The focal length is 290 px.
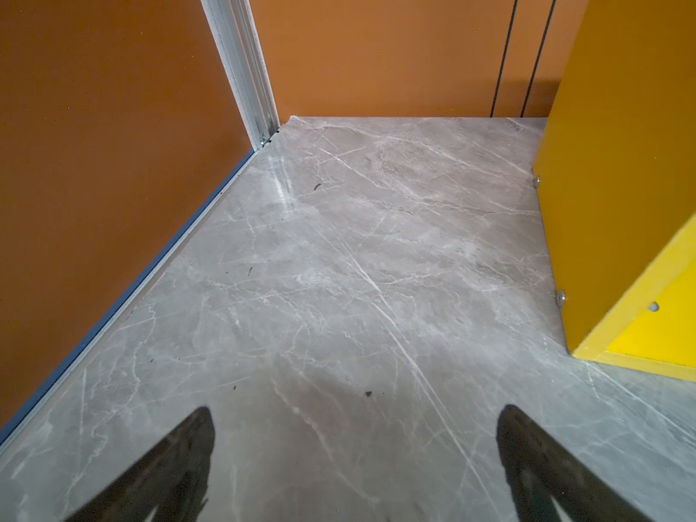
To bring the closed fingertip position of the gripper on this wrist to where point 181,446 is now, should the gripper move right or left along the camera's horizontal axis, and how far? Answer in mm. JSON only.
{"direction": "left", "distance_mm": 46}

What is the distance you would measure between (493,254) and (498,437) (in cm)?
15.6

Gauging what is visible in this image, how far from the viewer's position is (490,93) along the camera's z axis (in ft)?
1.225

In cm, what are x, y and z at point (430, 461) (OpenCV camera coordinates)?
(4.2, 9.4, 14.7)

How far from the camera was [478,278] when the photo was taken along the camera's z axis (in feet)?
0.698

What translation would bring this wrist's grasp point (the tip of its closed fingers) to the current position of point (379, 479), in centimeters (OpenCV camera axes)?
(1.4, 5.1, 5.0)

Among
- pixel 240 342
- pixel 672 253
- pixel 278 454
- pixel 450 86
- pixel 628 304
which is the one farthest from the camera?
pixel 450 86

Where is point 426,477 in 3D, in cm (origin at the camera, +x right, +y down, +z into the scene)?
(3.8, 9.8, 14.3)

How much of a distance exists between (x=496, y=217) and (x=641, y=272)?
0.140 metres

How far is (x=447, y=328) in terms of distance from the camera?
7.50 inches

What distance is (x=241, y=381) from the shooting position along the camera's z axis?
0.614ft

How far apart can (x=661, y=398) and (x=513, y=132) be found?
0.937 feet

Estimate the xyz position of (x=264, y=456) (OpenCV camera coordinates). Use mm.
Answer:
(-44, 97, 158)

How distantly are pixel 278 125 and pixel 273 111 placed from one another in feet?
0.070

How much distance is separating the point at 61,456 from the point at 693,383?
351 millimetres

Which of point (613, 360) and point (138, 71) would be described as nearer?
point (613, 360)

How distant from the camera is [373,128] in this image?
15.45 inches

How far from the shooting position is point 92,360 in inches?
8.45

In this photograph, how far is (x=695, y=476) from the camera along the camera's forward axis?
0.129 metres

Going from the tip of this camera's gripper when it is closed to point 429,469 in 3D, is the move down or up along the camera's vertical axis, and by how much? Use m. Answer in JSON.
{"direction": "down", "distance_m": 0.047}

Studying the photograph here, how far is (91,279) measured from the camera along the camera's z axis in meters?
0.238

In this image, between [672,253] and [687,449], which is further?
[687,449]

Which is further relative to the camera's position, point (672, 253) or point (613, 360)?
point (613, 360)

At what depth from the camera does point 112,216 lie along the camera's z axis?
0.255m

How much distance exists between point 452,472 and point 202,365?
0.161 metres

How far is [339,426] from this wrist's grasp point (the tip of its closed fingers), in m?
0.077

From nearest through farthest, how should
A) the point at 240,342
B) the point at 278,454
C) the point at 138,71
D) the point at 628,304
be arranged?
the point at 628,304 → the point at 278,454 → the point at 240,342 → the point at 138,71
